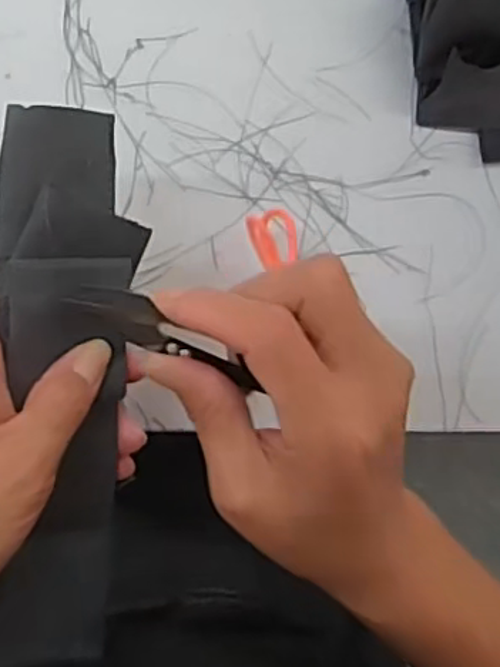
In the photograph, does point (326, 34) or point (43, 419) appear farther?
point (326, 34)

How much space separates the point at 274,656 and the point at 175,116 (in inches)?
9.40

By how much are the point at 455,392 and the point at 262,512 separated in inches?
7.91

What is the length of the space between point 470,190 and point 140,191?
170 mm

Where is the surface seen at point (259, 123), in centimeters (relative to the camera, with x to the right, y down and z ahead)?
(0.5, -10.2, 37.7)

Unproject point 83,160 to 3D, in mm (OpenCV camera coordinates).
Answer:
(-59, -62, 274)

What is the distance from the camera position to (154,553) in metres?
0.374

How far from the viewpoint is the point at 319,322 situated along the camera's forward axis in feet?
0.780

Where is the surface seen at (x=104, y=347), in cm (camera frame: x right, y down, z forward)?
(-5.2, 0.4, 28.2)

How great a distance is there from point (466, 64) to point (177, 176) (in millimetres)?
140

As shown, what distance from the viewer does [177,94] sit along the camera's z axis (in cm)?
36.7

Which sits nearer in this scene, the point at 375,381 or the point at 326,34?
the point at 375,381

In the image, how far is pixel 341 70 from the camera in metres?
0.379

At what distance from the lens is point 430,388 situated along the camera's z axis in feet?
1.390

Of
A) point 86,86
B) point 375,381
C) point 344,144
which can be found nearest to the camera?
point 375,381

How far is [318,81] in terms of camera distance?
1.246 ft

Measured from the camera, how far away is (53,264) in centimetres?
26.7

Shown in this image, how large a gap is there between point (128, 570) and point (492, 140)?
27.1 centimetres

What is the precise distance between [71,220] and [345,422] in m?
0.115

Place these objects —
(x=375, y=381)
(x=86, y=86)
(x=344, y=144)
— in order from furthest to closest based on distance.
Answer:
(x=344, y=144) > (x=86, y=86) > (x=375, y=381)

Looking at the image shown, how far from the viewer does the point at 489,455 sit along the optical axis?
4.211 ft

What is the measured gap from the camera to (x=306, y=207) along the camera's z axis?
391mm
